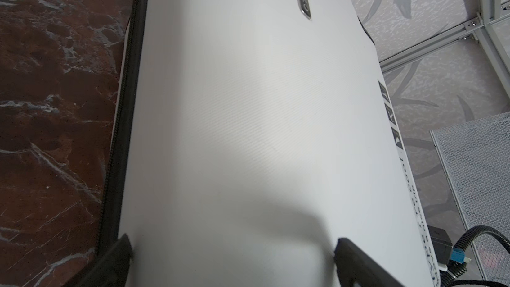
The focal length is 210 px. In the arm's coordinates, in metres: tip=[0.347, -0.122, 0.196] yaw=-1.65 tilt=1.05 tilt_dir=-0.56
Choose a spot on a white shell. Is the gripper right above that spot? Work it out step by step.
White shell: at (241, 107)
Where the gripper would land: (230, 252)
Gap right in the image ≈ -0.010 m, after correcting for the viewing angle (in raw pixels, the point is right of the landing spot)
Gap up in the image ≈ 0.056 m
Image right, in the arm's axes = (cos(yaw), sin(yaw)) = (cos(-1.65), sin(-1.65)) = (-0.079, -0.997)
Image up, in the arm's axes = (-sin(yaw), cos(yaw)) = (0.997, -0.079)
Move = gap right * image right + gap up * image up = -0.010 * (-0.079, -0.997) + 0.056 * (0.997, -0.079) = (0.057, 0.006) m
New position = tip + move = (0.347, -0.122) + (0.057, 0.006) = (0.404, -0.116) m
Distance to move = sqrt(0.057^2 + 0.006^2) = 0.057 m
Lined up (within 0.02 m)? 0.057 >= 0.02, so no
